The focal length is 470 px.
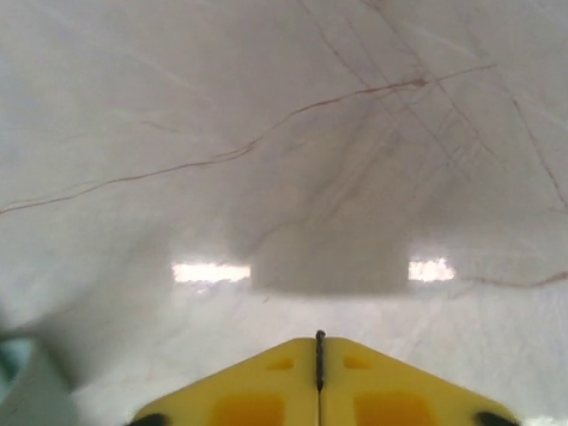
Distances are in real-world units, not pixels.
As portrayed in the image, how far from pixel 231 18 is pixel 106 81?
0.093ft

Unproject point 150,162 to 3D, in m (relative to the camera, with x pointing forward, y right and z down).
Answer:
(0.099, -0.028, -0.011)

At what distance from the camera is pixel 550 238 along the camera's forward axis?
0.319ft

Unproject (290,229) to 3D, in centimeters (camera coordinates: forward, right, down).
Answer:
(10.2, 0.2, 0.3)

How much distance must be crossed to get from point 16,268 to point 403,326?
0.298 feet

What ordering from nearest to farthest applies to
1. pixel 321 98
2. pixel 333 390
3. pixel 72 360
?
pixel 333 390, pixel 321 98, pixel 72 360

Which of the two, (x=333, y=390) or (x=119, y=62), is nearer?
(x=333, y=390)

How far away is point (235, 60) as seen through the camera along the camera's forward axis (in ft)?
0.293

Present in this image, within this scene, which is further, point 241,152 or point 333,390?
point 241,152

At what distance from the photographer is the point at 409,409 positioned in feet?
0.232

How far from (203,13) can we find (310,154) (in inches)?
1.33

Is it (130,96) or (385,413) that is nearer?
(385,413)

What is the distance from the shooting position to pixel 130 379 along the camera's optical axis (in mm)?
124

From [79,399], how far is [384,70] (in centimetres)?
11.2

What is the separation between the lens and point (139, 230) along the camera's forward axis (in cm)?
10.6

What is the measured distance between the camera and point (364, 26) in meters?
0.084

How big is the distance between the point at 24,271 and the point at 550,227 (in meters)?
0.118

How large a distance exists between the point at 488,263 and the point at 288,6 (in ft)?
0.223

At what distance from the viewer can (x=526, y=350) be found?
0.109m

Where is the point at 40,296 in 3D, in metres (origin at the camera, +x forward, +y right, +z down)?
(0.116, -0.058, 0.020)

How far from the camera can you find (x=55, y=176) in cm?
10.3

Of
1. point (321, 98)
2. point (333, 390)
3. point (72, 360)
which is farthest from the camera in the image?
point (72, 360)

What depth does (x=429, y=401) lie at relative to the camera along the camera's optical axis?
0.218 feet
